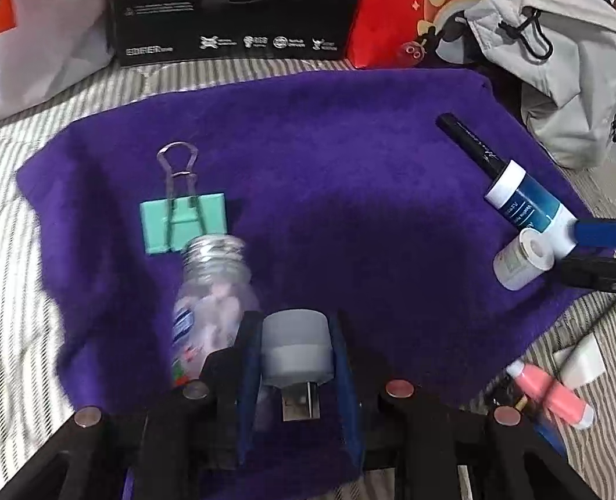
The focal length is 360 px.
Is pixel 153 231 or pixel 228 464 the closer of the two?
pixel 228 464

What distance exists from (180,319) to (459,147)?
24.8cm

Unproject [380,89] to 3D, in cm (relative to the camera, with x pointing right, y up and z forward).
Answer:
(5.6, 12.1, 24.9)

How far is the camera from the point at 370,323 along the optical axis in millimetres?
175

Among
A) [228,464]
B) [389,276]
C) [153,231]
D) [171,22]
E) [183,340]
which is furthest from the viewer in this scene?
[171,22]

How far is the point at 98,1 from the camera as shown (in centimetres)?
18.8

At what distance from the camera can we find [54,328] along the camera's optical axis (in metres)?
0.144

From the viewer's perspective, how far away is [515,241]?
0.190 metres

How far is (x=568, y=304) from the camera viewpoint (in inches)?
7.78

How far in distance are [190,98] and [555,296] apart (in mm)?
270

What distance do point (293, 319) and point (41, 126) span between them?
247 mm

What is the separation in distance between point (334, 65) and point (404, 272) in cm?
21.8

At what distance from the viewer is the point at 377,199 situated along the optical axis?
0.218 m

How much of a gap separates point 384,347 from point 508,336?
0.269 feet

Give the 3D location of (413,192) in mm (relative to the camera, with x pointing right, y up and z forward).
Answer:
(70, 37, 228)

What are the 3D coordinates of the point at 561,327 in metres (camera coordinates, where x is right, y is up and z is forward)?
(0.178, -0.057, 0.201)

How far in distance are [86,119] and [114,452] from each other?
0.179 metres

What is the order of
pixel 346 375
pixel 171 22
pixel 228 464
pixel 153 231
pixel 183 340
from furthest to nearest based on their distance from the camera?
pixel 171 22, pixel 153 231, pixel 183 340, pixel 346 375, pixel 228 464

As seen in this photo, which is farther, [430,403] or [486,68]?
[486,68]

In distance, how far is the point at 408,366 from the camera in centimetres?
16.7

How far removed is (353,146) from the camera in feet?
0.782

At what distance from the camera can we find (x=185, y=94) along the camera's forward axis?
18.9cm

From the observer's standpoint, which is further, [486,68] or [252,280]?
[486,68]
